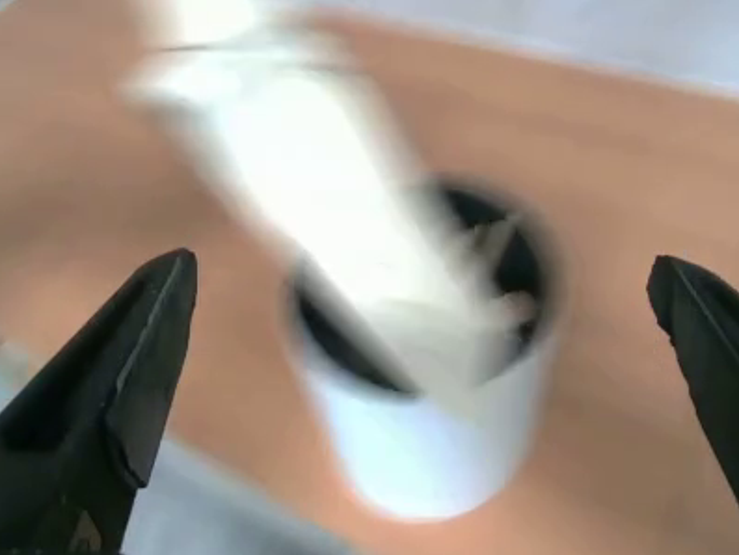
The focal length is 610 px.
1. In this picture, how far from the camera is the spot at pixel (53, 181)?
81.2 centimetres
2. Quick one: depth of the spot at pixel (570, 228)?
62.1 centimetres
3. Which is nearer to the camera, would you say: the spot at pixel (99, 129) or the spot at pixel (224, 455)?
the spot at pixel (224, 455)
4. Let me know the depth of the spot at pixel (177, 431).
54.4 centimetres
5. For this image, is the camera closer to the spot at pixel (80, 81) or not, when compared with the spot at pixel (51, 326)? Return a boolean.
false
